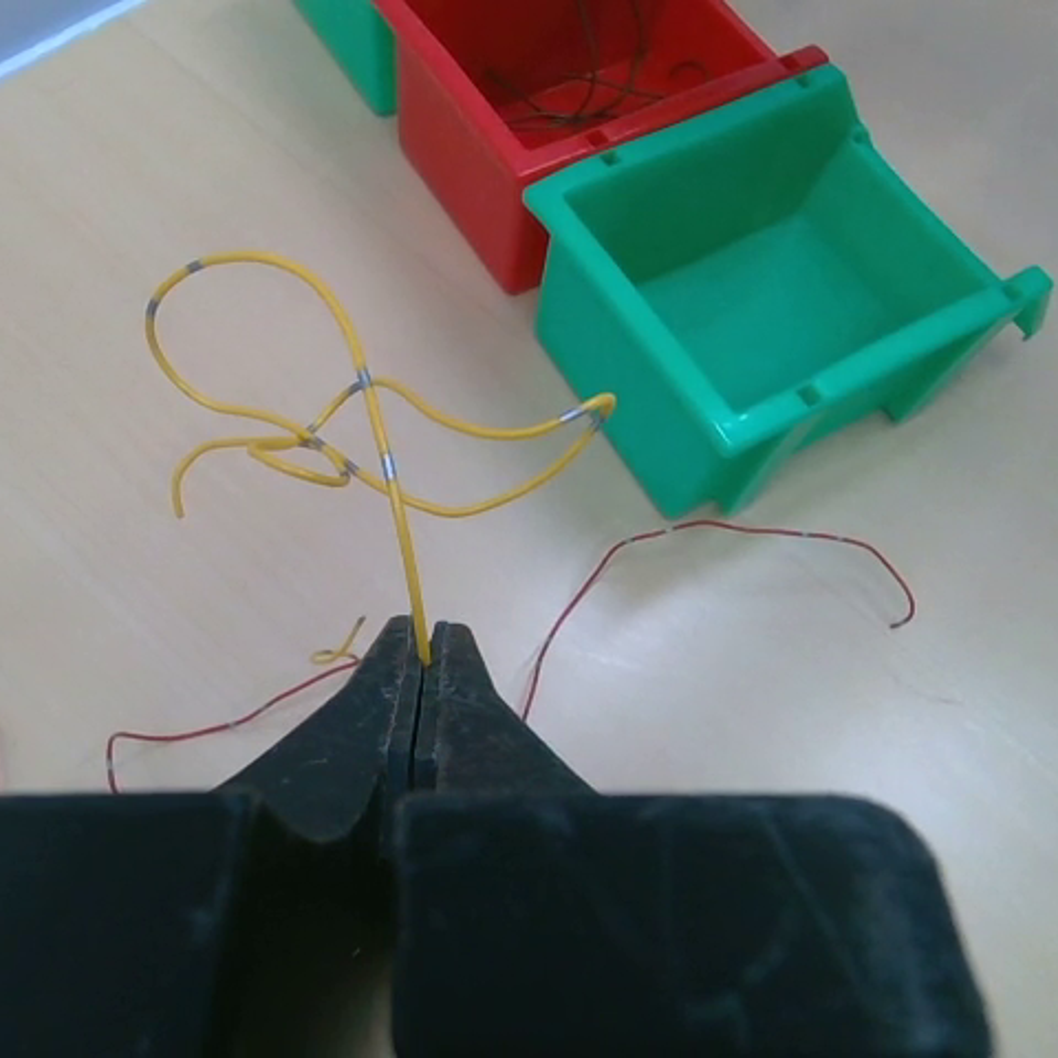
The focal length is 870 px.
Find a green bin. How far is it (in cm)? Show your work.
Pixel: (750, 281)
Edges: (569, 382), (915, 194)
Size in the image = sqrt((915 - 569)**2 + (382 - 194)**2) = 394 px
Actual size ~ 16.3 cm
Depth = focal length * actual size / size in the image = 870 * 16.3 / 394 = 36.0 cm
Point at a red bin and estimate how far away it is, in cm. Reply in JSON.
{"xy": [519, 89], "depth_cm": 40.7}
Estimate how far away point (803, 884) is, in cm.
3.2
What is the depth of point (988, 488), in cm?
34.6
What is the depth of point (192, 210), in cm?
38.5
